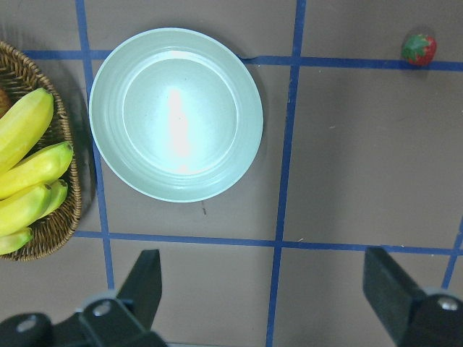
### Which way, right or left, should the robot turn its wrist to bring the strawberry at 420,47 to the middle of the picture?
right

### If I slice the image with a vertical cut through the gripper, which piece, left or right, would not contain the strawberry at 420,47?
left

